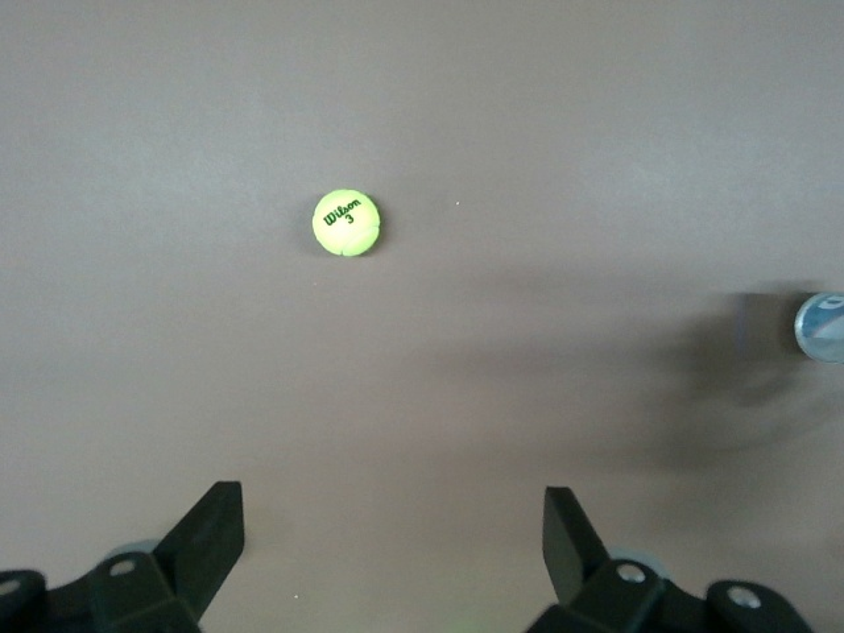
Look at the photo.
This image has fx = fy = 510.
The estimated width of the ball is 6.6 cm.
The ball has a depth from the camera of 50.6 cm.
